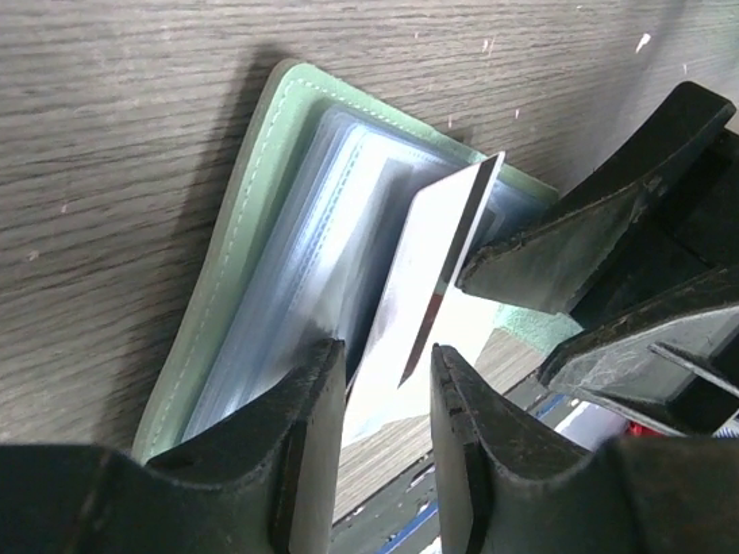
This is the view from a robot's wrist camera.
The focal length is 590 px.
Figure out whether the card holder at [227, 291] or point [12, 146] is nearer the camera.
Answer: Point [12, 146] is closest.
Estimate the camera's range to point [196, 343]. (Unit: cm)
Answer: Depth: 12.3 centimetres.
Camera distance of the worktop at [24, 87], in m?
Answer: About 0.084 metres.
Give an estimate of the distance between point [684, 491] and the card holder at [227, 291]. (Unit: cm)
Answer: About 10.2 centimetres.
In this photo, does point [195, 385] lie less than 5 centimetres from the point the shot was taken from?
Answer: no
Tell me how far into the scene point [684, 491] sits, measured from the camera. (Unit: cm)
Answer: It's roughly 3.1 centimetres from the lens.
